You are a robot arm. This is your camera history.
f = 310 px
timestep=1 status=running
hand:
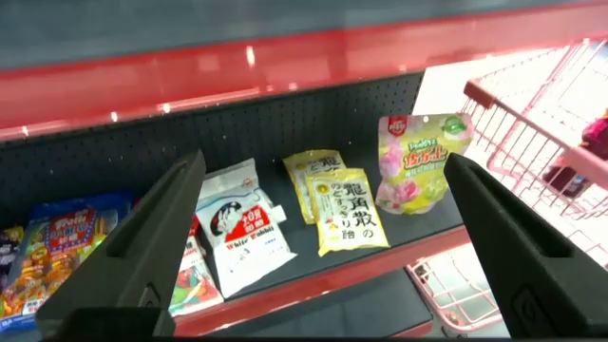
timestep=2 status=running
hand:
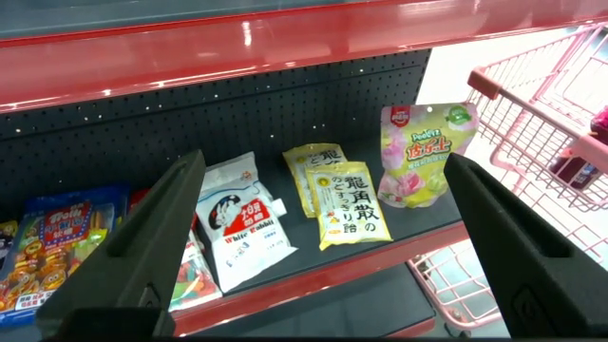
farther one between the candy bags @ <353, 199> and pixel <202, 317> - The candy bags @ <353, 199>.
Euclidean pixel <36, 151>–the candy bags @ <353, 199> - 569 millimetres.
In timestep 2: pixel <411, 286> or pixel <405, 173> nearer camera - Pixel <405, 173>.
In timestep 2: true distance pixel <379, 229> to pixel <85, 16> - 508 millimetres.
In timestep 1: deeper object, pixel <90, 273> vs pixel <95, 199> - Pixel <95, 199>.
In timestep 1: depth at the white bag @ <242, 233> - 554 millimetres.
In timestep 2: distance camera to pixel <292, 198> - 630 millimetres.
